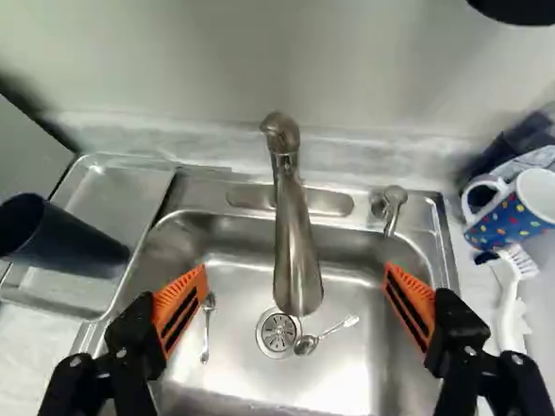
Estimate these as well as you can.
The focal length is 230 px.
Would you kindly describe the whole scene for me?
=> The view looks down into a stainless steel sink with a brushed metal faucet, and two spoons lie in the basin. A tray with a dark cup is on the left, while a colourful mug and a white brush are on the right. Two black and orange gripper fingers reach in from the bottom of the view.
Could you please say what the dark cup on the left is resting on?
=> The dark cup is resting on a metal tray.
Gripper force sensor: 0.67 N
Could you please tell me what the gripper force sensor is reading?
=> The gripper force sensor is reading 0.67 N.
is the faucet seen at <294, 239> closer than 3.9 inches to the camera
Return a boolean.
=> False
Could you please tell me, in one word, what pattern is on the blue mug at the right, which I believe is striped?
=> Dots
